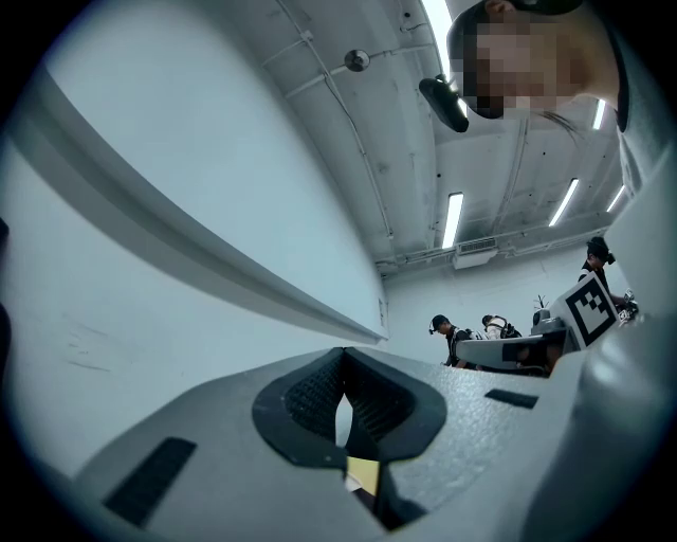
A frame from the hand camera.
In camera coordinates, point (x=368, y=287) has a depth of 2.5 meters.
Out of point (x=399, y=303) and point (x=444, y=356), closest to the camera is point (x=444, y=356).
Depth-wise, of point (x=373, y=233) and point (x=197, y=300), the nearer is point (x=197, y=300).
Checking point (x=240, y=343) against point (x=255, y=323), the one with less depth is point (x=240, y=343).
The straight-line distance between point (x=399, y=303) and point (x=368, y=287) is 1.9 meters.
